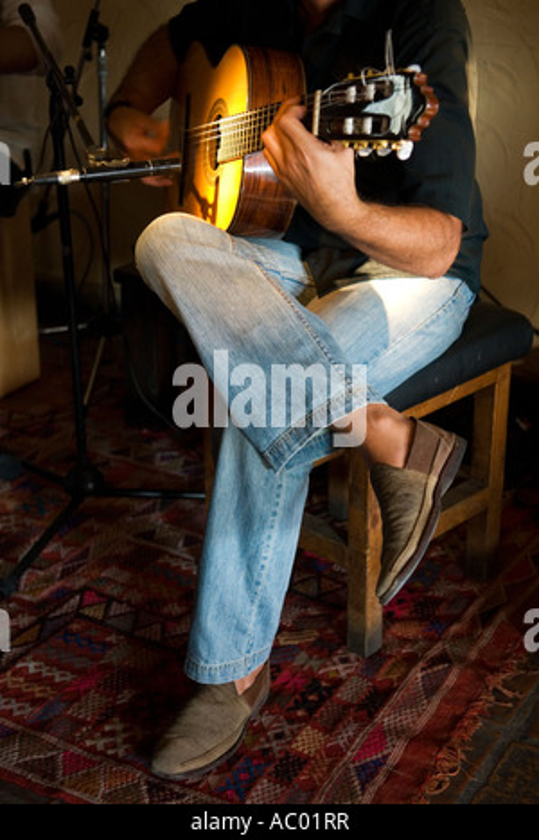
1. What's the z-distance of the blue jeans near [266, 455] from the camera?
2.20 m
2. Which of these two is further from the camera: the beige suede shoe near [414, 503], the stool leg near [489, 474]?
the stool leg
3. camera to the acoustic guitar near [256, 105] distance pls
2.38 m
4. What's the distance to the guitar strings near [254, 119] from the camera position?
2.38 m
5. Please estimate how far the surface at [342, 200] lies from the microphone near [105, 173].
0.46 m
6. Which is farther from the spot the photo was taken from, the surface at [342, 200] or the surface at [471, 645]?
the surface at [471, 645]
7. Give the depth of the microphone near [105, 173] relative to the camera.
2.38 m
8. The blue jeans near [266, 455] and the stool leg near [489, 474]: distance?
0.61 m
